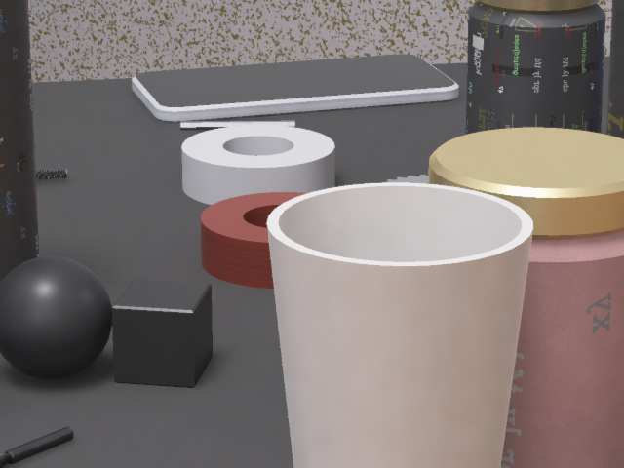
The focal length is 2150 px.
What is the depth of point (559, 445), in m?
0.62
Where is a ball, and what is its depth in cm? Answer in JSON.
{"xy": [53, 317], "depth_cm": 73.1}
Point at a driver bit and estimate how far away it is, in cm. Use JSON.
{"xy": [218, 124], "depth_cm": 105.7}
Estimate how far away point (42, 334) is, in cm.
73.1
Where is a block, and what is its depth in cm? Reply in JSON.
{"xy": [162, 333], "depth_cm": 74.1}
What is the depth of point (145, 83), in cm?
111.2
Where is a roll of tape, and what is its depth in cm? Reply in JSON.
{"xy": [255, 162], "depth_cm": 94.0}
